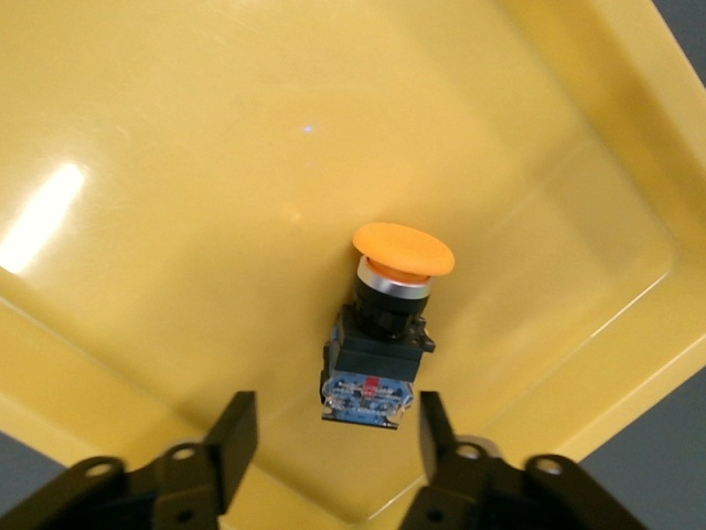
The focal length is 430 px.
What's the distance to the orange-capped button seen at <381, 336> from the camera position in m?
0.161
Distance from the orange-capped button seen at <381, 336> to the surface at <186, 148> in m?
0.101
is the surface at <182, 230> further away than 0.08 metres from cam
Yes
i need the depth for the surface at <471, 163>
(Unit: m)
0.170
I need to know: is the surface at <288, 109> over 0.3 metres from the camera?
No
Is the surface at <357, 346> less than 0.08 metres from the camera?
No
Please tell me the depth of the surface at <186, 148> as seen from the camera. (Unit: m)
0.159
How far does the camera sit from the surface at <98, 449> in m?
0.167
